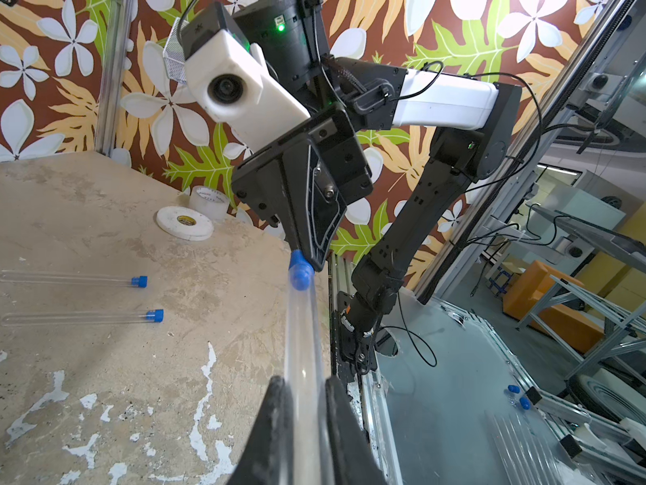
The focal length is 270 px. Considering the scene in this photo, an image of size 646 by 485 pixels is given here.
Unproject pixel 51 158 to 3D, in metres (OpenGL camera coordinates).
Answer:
(-0.611, 0.176, -0.563)

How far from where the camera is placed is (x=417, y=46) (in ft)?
2.131

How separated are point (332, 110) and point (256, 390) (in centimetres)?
33.5

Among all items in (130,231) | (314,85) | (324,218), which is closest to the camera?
(324,218)

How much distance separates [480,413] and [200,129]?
0.899 m

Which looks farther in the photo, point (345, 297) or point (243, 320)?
point (345, 297)

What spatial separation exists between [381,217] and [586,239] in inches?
18.82

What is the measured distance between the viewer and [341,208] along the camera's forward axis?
21.8cm

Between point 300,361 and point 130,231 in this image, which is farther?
point 130,231

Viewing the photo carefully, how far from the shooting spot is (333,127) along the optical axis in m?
0.198

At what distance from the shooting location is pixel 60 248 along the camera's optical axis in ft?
1.271

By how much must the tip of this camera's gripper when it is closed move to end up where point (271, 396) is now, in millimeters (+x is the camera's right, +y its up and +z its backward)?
(-8, 8, 18)

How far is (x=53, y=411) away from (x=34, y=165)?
1.737ft

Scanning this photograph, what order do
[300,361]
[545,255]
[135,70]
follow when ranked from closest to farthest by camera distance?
[300,361], [135,70], [545,255]

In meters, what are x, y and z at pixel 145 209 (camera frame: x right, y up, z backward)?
(-0.395, 0.068, -0.575)

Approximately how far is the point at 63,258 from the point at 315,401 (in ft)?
1.589

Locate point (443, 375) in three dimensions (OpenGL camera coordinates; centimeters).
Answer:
(25.4, -26.5, -60.4)

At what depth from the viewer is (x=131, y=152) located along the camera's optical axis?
2.486 feet

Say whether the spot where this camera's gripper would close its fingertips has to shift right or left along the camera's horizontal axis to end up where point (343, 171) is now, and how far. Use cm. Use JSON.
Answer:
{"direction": "right", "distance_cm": 2.2}

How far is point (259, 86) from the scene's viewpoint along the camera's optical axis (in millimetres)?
147

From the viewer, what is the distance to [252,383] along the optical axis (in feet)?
1.207

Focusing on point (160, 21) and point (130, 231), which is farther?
point (160, 21)

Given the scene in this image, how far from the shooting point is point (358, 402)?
1.426ft

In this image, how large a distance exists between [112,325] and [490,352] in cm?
89.6

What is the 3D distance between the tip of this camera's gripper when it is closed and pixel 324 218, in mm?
129

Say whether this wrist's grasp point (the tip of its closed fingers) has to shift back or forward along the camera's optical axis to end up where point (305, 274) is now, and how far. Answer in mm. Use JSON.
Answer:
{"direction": "forward", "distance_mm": 41}

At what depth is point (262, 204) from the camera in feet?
0.757
